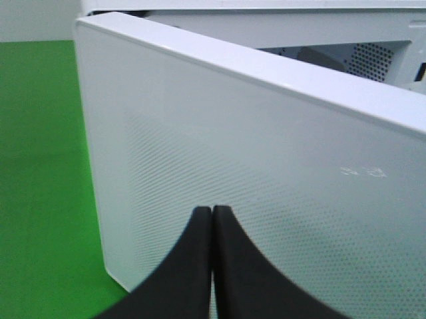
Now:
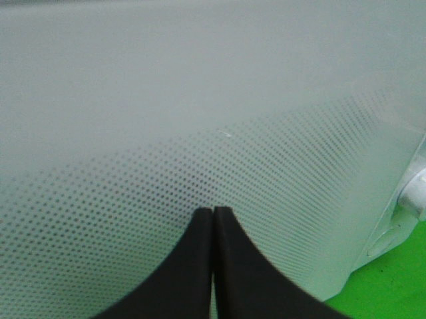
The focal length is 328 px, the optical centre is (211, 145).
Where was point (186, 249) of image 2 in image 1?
on the gripper
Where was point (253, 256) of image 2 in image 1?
on the gripper
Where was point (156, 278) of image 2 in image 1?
on the gripper
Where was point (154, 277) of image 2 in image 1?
on the gripper
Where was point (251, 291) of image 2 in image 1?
on the gripper
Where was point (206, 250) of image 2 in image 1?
on the gripper
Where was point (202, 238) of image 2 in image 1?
on the gripper
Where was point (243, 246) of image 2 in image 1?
on the gripper
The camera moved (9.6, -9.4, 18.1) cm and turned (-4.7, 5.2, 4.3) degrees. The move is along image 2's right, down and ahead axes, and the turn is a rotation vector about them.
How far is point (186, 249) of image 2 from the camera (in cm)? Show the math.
Match in image 1: it moves with the camera, so can't triangulate
Depth ≈ 8.7 cm
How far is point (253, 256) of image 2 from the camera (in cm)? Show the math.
Match in image 1: it moves with the camera, so can't triangulate
Depth ≈ 8.3 cm
